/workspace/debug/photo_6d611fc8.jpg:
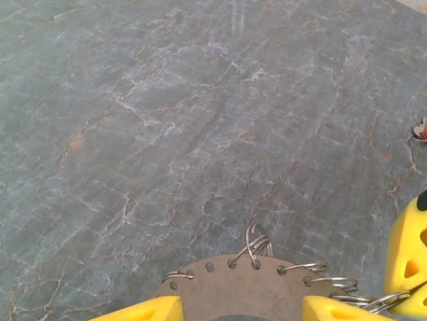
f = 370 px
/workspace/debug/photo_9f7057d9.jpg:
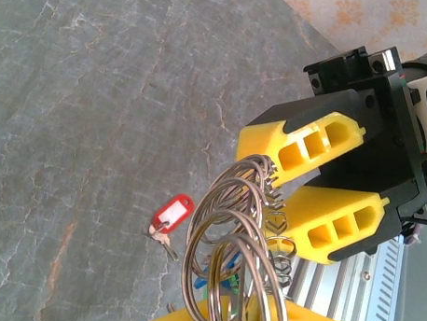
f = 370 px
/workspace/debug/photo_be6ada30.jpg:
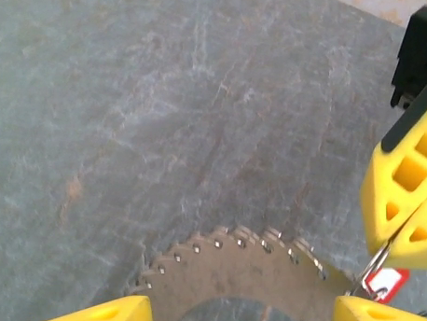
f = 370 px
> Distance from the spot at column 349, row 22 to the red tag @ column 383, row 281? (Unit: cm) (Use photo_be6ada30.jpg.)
45.0 centimetres
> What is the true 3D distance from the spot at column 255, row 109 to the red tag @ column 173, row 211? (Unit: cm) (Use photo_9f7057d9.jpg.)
19.2 centimetres
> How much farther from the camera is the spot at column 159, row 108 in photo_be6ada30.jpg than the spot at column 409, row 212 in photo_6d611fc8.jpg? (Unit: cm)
24.1 centimetres
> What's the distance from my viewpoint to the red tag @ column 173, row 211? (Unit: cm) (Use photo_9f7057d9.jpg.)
34.5 centimetres
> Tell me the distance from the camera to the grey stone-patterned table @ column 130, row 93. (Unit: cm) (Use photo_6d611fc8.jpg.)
37.1 centimetres
